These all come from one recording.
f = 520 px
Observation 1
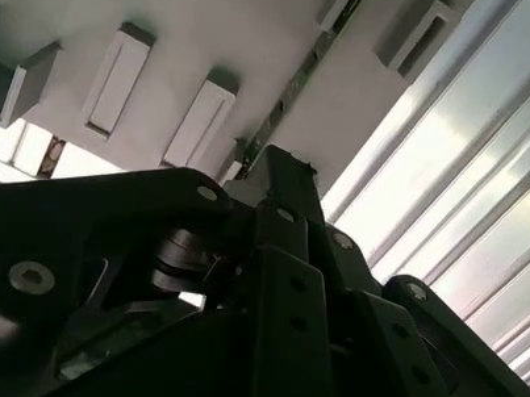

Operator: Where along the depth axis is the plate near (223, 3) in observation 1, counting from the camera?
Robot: approx. 0.245 m
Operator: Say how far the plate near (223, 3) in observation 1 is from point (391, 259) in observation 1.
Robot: approx. 0.183 m
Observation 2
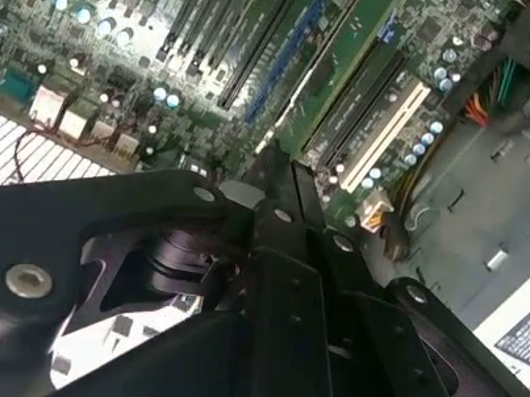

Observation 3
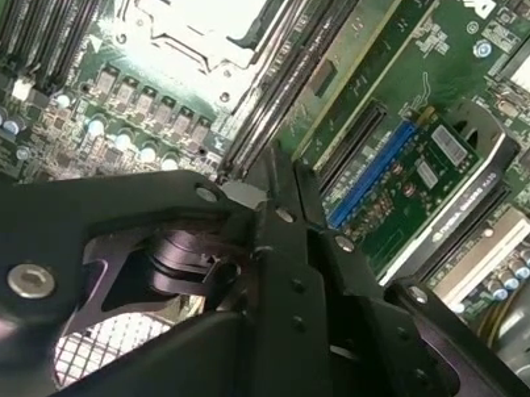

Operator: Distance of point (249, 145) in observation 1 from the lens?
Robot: approx. 0.280 m
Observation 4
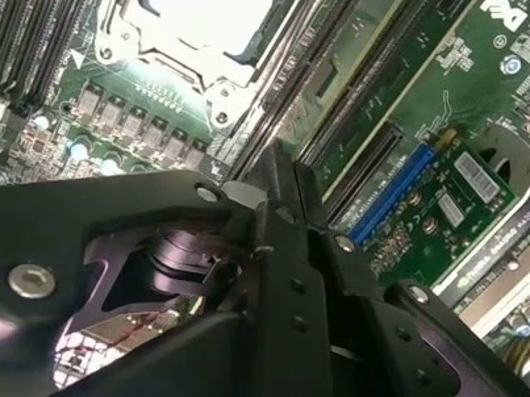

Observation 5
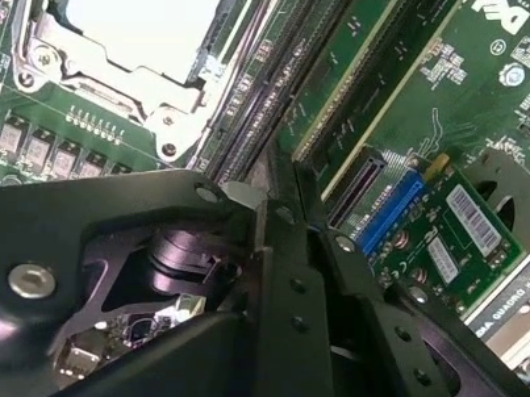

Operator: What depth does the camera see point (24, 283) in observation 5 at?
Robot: approx. 0.070 m
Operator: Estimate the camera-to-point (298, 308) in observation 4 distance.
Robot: approx. 0.090 m
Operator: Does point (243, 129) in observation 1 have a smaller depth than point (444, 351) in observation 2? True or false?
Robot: false
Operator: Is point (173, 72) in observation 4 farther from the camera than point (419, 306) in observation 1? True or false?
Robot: true
